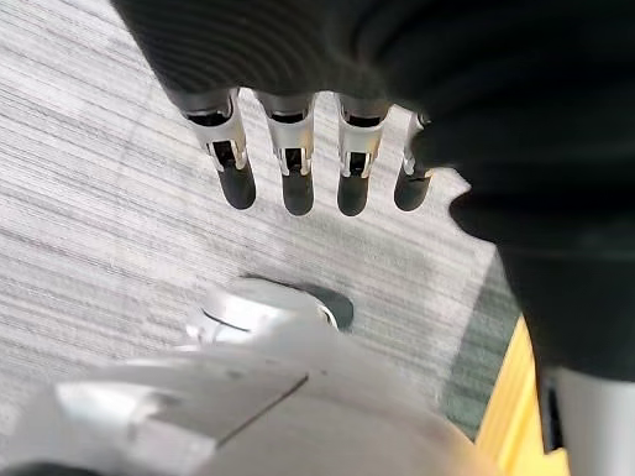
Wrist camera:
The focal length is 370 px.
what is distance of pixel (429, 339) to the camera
606 millimetres from the camera.
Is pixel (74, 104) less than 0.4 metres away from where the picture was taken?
No
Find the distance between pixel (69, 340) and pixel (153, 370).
I'd say 508 millimetres.
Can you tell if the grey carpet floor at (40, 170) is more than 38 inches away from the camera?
No
